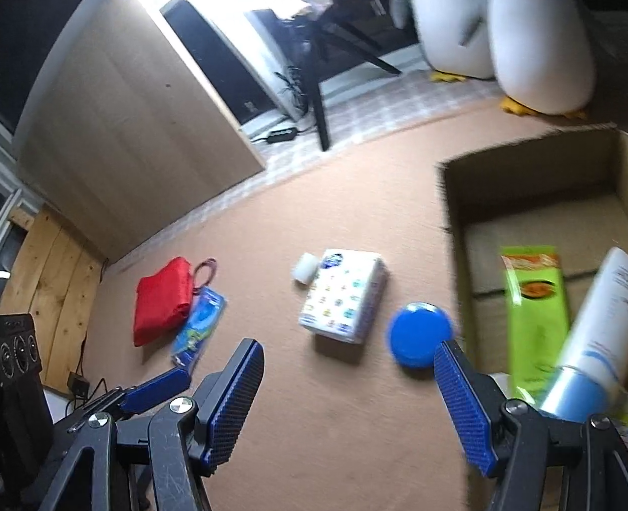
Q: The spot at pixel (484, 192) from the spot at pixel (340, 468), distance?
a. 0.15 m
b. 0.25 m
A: b
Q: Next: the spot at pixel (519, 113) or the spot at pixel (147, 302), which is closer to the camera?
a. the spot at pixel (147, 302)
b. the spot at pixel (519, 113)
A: b
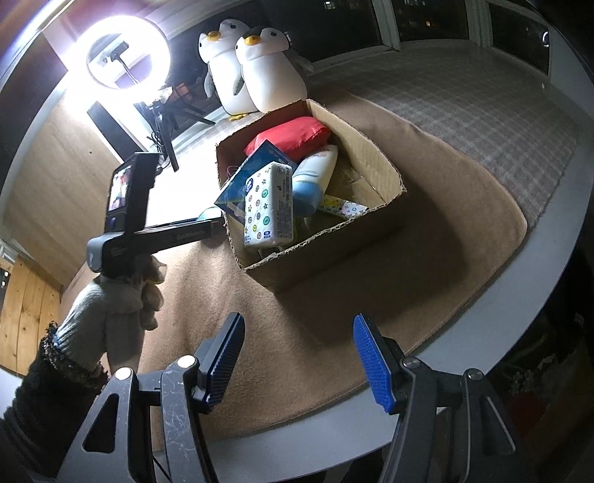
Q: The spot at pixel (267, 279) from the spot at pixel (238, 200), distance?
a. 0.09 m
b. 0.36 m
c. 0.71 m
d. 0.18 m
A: a
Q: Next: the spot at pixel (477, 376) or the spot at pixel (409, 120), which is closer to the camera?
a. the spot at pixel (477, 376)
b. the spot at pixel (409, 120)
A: a
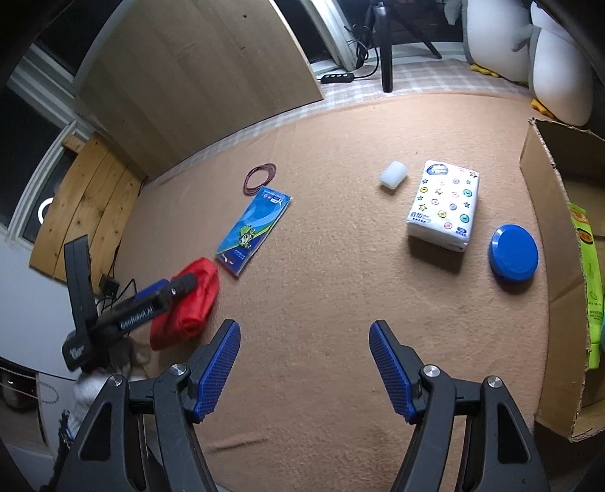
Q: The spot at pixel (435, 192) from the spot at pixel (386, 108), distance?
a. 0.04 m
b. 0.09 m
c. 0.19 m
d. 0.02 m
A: c
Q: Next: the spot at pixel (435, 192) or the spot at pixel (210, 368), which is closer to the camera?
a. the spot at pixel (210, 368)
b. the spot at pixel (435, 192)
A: a
